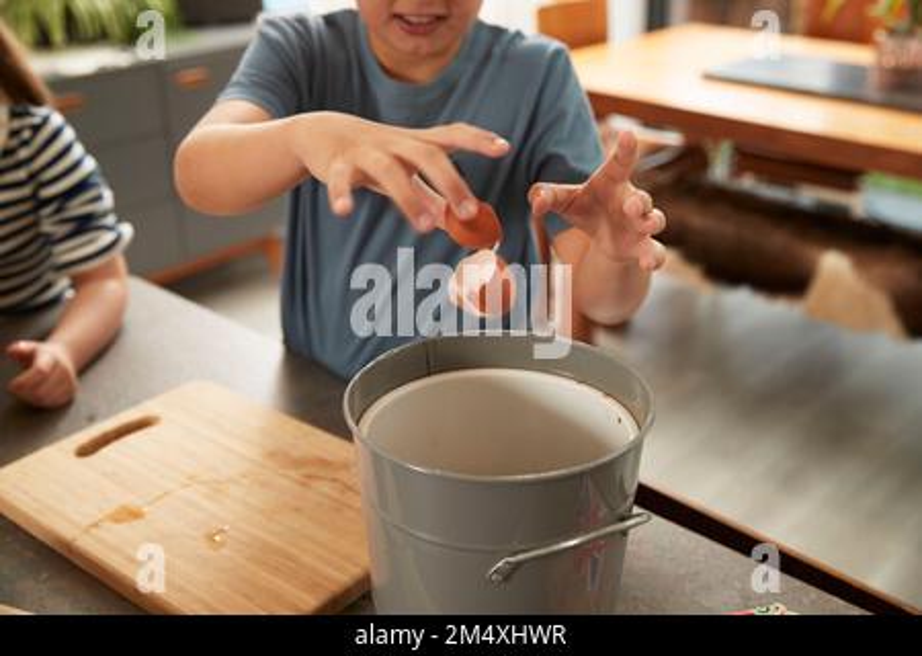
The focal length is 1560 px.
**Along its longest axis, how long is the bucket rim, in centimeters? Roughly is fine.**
21 cm

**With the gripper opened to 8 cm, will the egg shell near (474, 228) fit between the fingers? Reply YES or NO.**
YES

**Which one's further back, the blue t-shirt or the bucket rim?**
the blue t-shirt

